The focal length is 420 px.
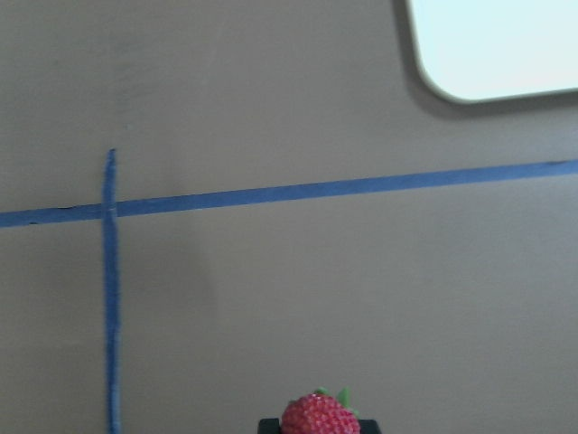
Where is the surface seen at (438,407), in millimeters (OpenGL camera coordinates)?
(96, -121, -271)

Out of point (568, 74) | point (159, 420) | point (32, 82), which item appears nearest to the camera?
point (159, 420)

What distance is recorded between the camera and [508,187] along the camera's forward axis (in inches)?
11.46

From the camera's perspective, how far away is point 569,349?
0.281 meters

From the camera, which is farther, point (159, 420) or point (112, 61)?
point (112, 61)

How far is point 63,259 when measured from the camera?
268mm

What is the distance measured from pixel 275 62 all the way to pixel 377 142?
0.295 feet

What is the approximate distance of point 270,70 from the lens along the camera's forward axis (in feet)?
0.957

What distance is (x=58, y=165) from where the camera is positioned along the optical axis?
275 mm

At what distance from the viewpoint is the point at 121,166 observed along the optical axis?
277 millimetres

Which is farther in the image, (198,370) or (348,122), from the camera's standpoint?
(348,122)

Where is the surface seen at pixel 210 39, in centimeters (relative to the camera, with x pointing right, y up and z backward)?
(-5.5, 12.5, -29.2)

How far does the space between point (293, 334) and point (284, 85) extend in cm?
16.8

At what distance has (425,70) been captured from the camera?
0.297 metres

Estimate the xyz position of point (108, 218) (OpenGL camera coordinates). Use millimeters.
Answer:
(-117, 1, -273)

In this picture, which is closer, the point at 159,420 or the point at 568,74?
the point at 159,420

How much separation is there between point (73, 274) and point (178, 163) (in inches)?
3.82

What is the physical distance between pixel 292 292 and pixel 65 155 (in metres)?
0.174

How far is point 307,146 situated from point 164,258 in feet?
0.395

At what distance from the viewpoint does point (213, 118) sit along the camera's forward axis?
0.935 ft

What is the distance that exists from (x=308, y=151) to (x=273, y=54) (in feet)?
0.240

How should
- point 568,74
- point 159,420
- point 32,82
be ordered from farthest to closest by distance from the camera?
point 568,74 → point 32,82 → point 159,420

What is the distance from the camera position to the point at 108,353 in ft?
0.862
